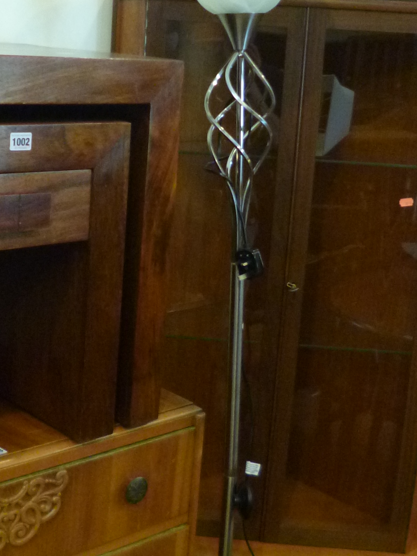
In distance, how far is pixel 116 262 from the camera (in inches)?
50.3

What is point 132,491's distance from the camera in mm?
1372

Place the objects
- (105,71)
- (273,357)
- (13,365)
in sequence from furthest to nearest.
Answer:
(273,357) > (13,365) > (105,71)

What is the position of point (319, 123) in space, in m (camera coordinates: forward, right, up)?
(1.71, 0.20, 0.28)

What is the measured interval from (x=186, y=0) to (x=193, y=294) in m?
0.54

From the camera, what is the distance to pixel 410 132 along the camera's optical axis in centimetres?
176

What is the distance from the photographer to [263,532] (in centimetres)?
185

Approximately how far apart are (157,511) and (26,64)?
0.71 m

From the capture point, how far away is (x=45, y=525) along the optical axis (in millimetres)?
1282

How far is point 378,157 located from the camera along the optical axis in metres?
1.78

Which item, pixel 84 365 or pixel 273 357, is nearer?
pixel 84 365

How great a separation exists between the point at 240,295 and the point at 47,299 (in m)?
0.34

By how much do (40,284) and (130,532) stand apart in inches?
15.5

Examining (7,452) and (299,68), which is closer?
(7,452)

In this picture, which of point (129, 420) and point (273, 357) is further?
point (273, 357)

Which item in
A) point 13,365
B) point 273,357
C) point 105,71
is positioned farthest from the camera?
point 273,357

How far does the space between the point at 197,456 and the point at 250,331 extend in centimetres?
38

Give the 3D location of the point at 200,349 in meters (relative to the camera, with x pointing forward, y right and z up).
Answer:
(1.79, -0.02, -0.14)

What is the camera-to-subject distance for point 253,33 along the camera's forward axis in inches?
62.1

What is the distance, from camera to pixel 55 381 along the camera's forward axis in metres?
1.33

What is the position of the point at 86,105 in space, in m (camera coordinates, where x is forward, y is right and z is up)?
(1.27, -0.17, 0.23)

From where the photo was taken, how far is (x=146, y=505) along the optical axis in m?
1.41

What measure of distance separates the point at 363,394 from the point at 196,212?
1.64 feet
